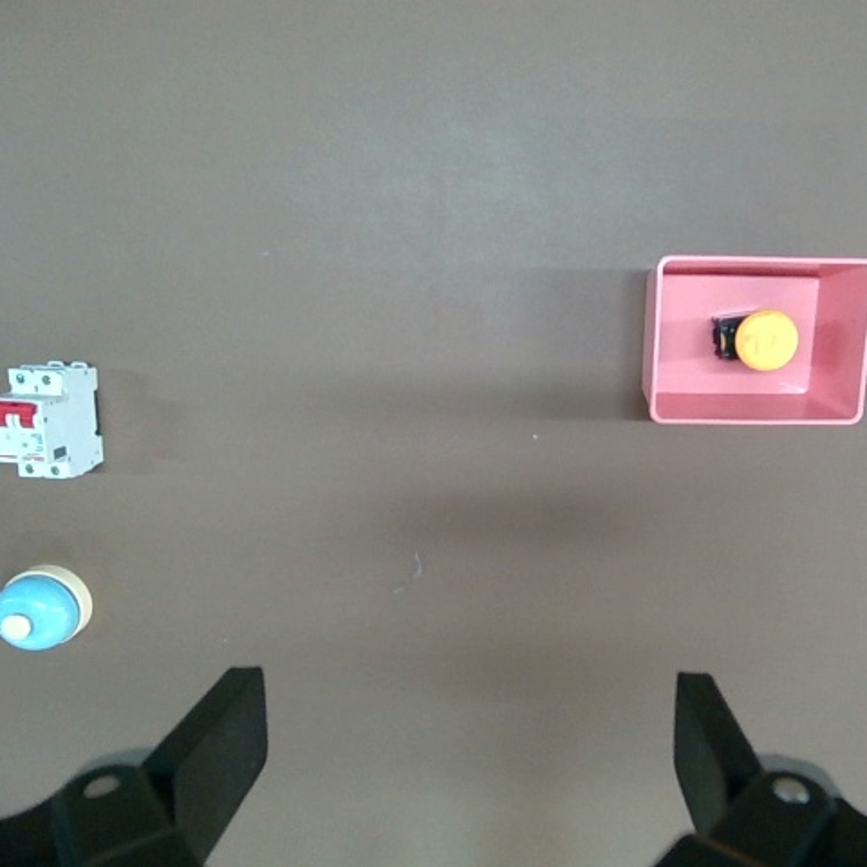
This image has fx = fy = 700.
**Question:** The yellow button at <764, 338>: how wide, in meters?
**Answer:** 0.039

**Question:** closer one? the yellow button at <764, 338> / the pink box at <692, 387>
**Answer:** yellow button

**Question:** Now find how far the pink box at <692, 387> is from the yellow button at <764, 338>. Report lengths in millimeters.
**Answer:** 95

